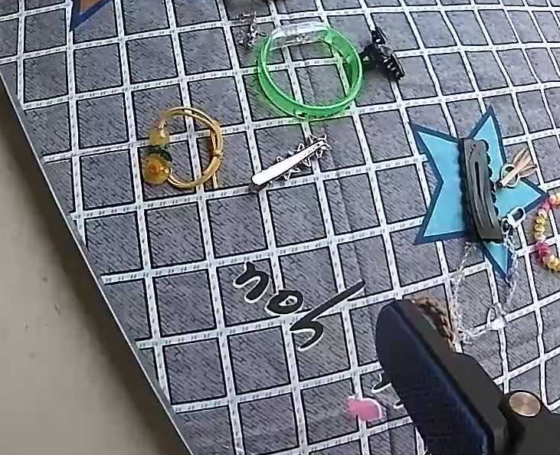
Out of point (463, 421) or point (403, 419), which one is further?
point (403, 419)

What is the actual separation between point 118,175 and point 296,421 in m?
0.197

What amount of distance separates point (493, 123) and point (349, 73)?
131mm

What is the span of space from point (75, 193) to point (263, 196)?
0.124 m

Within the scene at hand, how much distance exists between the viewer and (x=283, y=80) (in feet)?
1.082

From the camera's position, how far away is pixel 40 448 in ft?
0.809

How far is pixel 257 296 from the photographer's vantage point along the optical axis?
29.5 centimetres

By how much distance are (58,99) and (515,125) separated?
0.366 meters

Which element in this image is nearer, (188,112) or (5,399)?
(5,399)

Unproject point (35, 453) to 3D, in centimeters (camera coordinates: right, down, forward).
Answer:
(-14.3, 14.9, 24.5)

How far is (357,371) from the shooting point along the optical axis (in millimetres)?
297

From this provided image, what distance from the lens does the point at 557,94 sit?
380 mm

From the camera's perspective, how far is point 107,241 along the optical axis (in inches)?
11.22

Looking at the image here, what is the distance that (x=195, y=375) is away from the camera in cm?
27.9

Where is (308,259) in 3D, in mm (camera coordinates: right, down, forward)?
(19, 21, 307)

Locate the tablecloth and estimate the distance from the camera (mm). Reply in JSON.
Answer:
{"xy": [292, 293], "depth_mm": 300}

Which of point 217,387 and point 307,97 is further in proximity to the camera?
point 307,97

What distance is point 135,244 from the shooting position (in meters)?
0.288
